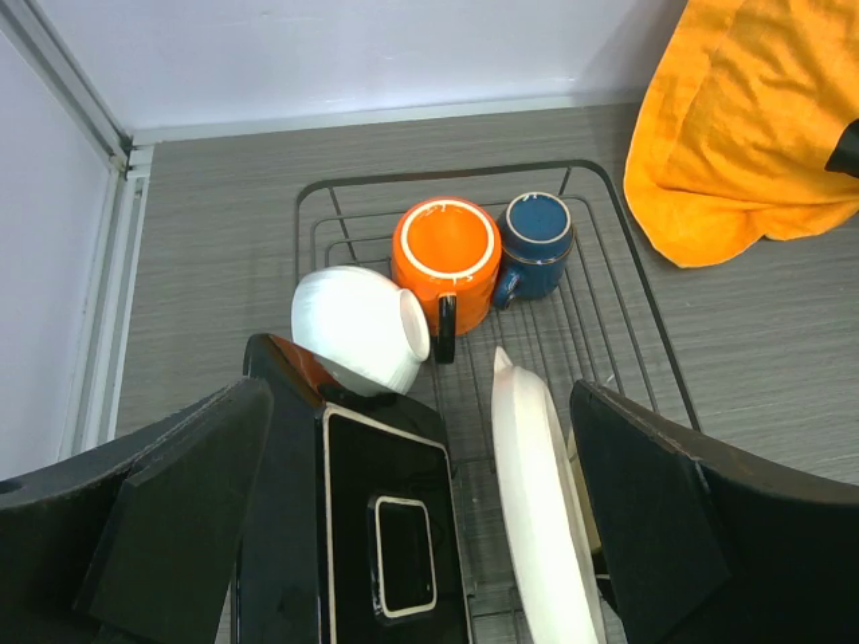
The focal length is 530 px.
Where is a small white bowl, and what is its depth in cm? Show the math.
Position in the image: (363, 322)
Endpoints: (296, 291), (419, 363)
Apparent size = √((419 − 296)² + (363 − 291)²) = 143 px
Actual size ≈ 9.9 cm
Distance = focal length × actual size ÷ apparent size = 530 × 9.9 ÷ 143 = 36.7 cm
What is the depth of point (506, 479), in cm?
24.7
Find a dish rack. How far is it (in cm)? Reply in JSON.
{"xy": [597, 329], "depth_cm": 48.2}
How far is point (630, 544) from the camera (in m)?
0.108
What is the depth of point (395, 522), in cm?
28.3
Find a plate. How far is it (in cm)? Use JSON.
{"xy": [544, 522], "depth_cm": 23.8}
